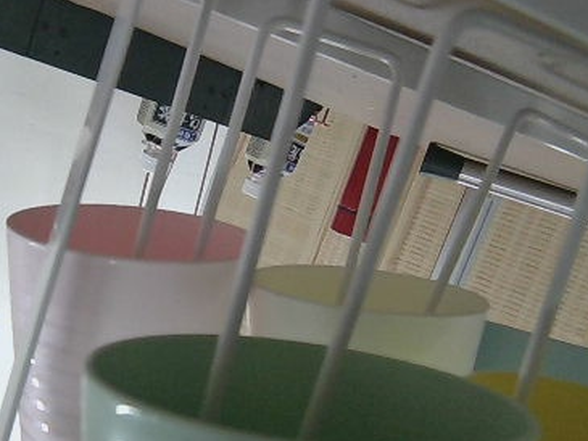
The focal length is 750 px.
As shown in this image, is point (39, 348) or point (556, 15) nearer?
point (556, 15)

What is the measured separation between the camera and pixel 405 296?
9.43 inches

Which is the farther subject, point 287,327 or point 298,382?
point 287,327

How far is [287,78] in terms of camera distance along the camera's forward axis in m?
0.552

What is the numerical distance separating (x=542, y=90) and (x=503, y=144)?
0.038 meters

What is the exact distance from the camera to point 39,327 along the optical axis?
145 millimetres

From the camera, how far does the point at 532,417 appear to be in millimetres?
123

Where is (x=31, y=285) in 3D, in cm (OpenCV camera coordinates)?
(-6.8, 1.7, 18.8)

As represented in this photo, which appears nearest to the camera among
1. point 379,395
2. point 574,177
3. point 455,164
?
point 379,395

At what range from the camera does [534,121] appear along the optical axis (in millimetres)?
253

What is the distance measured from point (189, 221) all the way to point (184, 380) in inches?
3.58

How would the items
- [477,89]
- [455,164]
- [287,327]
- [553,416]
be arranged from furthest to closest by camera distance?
[455,164], [477,89], [287,327], [553,416]

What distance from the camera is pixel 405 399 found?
150 mm

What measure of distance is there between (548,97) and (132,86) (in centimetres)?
38.1

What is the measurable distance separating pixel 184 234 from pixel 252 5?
2.74 inches

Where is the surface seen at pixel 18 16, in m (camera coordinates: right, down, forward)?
(-0.187, -0.139, 0.502)

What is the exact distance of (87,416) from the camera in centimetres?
11.3

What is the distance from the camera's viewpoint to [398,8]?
206 mm

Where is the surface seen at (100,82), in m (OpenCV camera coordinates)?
(-0.038, -0.027, 0.147)

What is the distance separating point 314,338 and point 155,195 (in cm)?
6.0

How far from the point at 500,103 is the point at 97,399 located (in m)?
0.195

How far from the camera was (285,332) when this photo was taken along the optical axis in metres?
0.213

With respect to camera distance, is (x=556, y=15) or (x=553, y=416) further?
(x=553, y=416)
